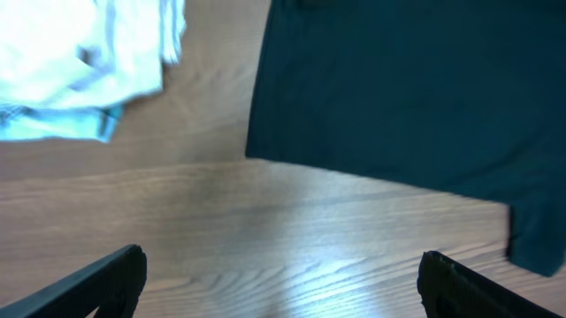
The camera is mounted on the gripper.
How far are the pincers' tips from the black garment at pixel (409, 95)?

Roughly 36.6 centimeters.

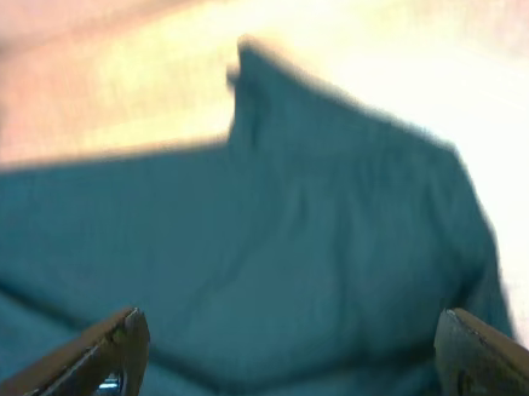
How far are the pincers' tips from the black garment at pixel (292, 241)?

Roughly 24.5 centimeters.

